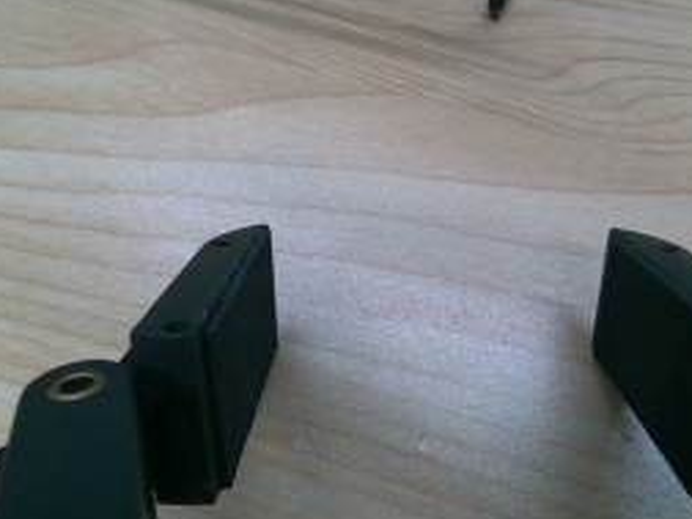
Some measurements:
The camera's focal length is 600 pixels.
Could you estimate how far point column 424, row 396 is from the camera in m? Looking through the camera, point column 424, row 396 is about 0.102m away.
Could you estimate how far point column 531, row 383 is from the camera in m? Looking through the camera, point column 531, row 383 is about 0.102m away.
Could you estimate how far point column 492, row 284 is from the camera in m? Looking through the camera, point column 492, row 284 is about 0.111m away.
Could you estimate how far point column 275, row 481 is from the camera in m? Looking through the camera, point column 275, row 481 is about 0.097m away.
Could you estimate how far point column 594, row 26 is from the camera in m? Looking through the camera, point column 594, row 26 is about 0.143m away.
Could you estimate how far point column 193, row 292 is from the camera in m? Looking through the camera, point column 193, row 292 is about 0.075m away.
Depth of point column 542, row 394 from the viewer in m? Along the camera's viewing axis, point column 542, row 394 is 0.101m out.
